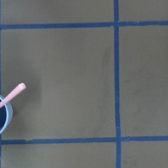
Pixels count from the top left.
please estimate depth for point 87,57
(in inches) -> 18.7
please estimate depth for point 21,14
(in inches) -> 18.2
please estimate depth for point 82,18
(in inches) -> 18.8
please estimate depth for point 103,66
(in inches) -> 18.8
